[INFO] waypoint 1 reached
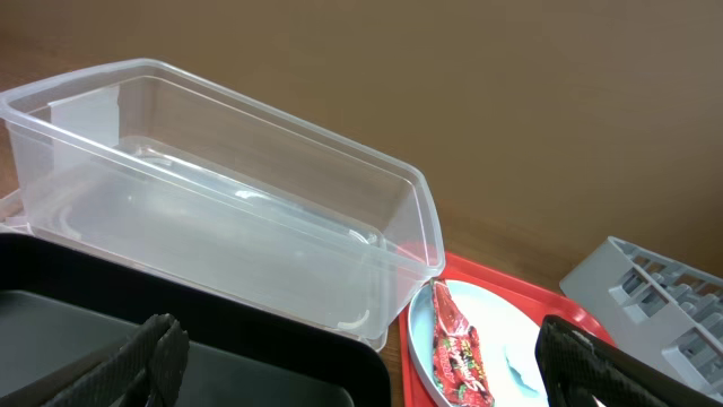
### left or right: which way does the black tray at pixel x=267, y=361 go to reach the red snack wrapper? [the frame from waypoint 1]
Right

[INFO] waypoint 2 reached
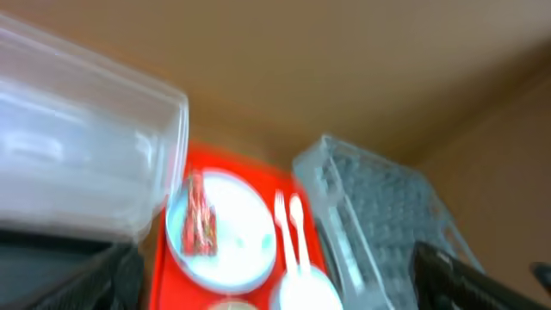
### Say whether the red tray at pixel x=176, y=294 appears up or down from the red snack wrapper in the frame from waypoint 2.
Down

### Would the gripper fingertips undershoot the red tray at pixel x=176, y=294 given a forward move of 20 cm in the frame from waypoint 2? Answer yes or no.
No

